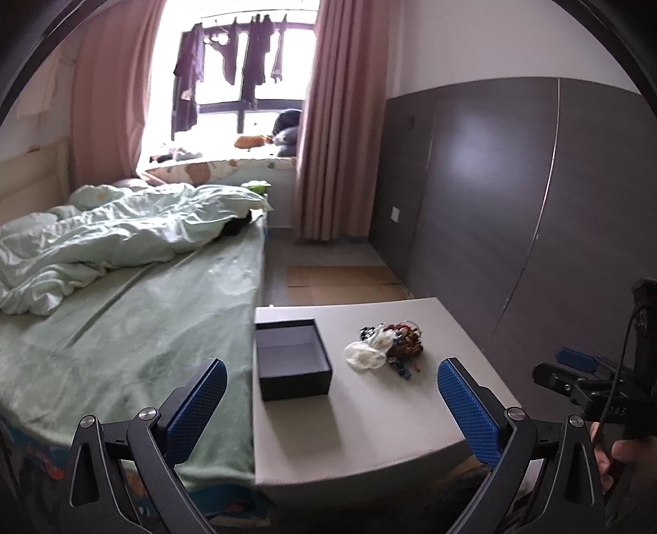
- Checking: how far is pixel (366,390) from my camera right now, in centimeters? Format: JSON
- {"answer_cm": 36.5}
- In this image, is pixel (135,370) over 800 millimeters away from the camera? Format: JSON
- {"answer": false}
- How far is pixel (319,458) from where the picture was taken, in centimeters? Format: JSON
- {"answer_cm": 26.1}
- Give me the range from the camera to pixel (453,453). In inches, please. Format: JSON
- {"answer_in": 12.6}
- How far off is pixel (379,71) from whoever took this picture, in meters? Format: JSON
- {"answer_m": 1.271}
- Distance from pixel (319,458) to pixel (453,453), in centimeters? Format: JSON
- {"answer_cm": 23.9}
